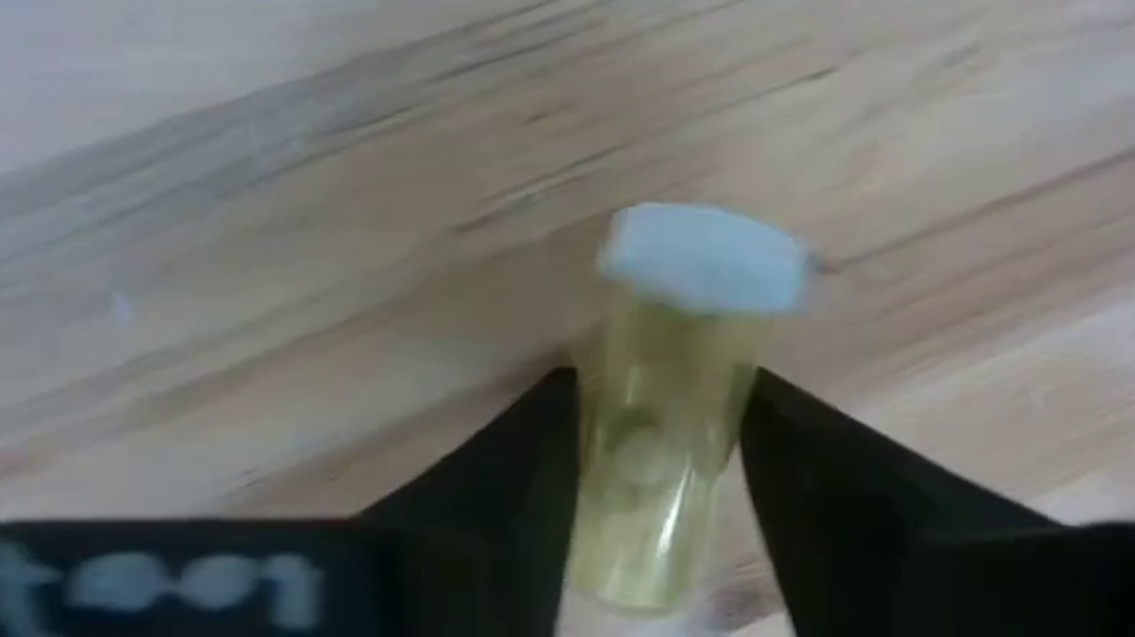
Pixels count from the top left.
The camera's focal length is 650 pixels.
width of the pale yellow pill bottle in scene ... 27 mm
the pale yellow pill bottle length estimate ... 64 mm
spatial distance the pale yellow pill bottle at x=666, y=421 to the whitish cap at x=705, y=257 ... 25 mm
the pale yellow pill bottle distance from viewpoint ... 97 mm
